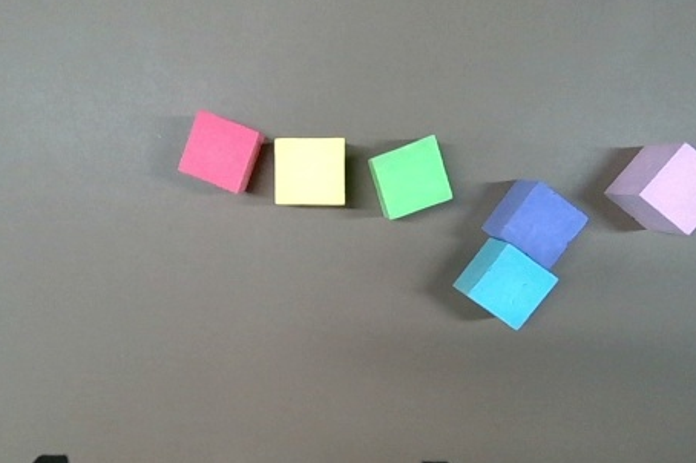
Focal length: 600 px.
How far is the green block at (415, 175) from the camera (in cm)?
54.0
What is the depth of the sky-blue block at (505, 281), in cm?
53.9
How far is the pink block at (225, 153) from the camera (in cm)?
54.8
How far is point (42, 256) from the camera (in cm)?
62.4
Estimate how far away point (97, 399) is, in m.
0.645
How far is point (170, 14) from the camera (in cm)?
58.1
